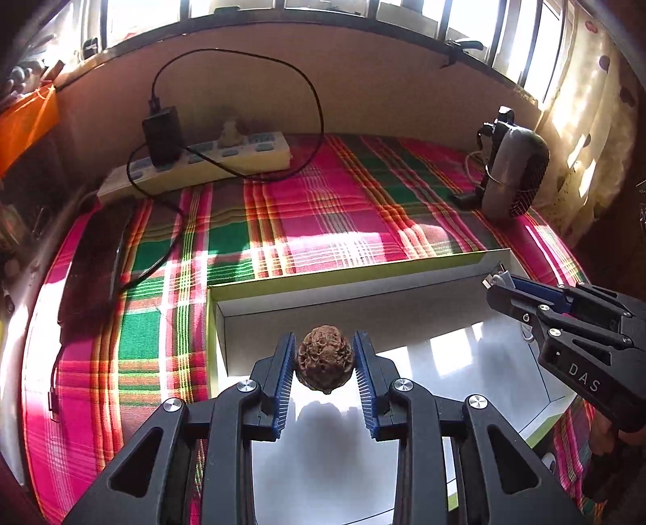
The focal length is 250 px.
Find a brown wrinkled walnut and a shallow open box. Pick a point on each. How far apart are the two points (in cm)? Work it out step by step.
Brown wrinkled walnut: pixel (324, 358), depth ≈ 10.1 cm
Shallow open box: pixel (424, 307), depth ≈ 17.4 cm
Offset in the image plane ≈ 7.6 cm
Depth offset = 17.4 - 10.1 = 7.3 cm
Total distance = √(offset in the image plane² + depth offset²) = √(7.6² + 7.3²) = 10.5 cm
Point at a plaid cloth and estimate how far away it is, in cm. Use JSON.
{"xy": [323, 210], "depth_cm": 23.7}
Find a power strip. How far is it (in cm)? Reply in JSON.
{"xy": [194, 166], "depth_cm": 23.5}
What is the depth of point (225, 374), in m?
0.13
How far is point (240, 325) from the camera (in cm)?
15.1
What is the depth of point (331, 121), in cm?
36.0
